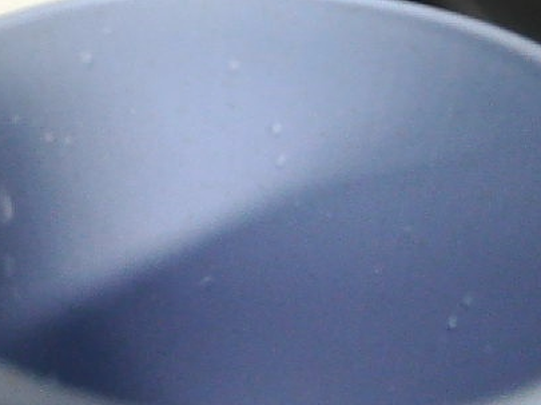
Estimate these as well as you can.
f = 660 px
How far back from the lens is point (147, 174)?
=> 11.4cm
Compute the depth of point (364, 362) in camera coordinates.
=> 12.3cm
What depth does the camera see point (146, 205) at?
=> 11.5cm
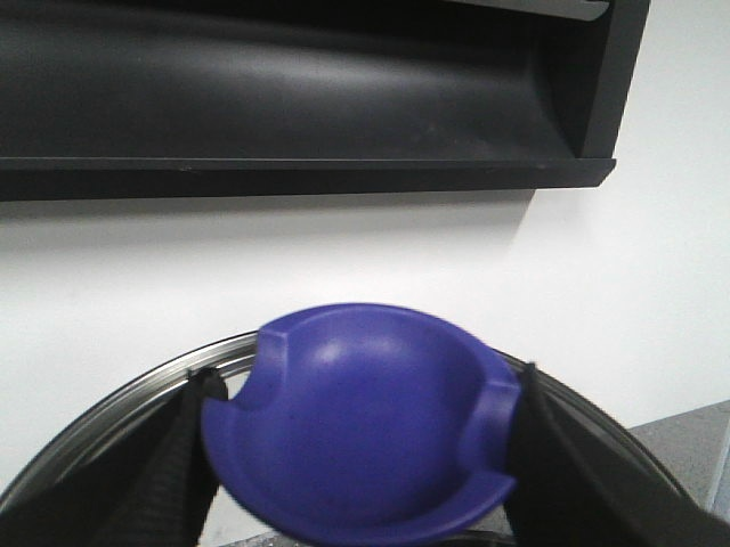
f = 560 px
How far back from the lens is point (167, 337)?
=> 39.6cm
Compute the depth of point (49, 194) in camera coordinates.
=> 28.2cm
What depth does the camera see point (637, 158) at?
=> 54.6cm
